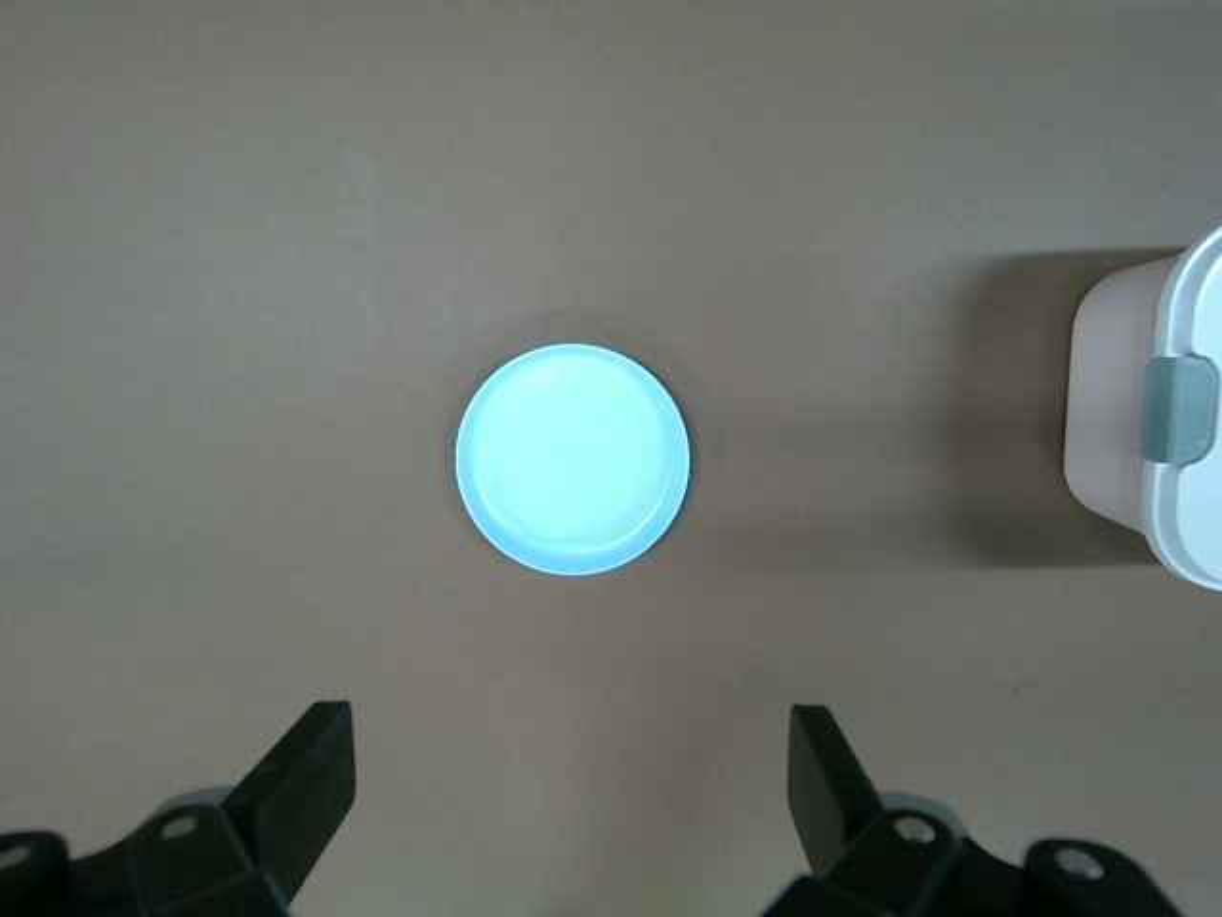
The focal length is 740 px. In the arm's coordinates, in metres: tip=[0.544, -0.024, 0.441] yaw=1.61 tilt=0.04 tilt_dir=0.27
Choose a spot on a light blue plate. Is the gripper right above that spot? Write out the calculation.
Light blue plate: pixel (575, 457)
Where the gripper would land: (600, 476)
Gap right in the picture ≈ -0.019 m
Gap up in the picture ≈ 0.017 m
Picture right, in the arm's axes = (cos(yaw), sin(yaw)) = (cos(1.61), sin(1.61)) = (-0.039, 0.999)
Picture up, in the arm's axes = (-sin(yaw), cos(yaw)) = (-0.999, -0.039)
Move = gap right × picture right + gap up × picture up = -0.019 × (-0.039, 0.999) + 0.017 × (-0.999, -0.039) = (-0.016, -0.020) m
Goal = tip + move = (0.544, -0.024) + (-0.016, -0.020) = (0.528, -0.044) m
Distance to move = √((-0.016)² + (-0.020)²) = 0.026 m
Lined up (within 0.02 m)? 0.026 ≥ 0.02, so no
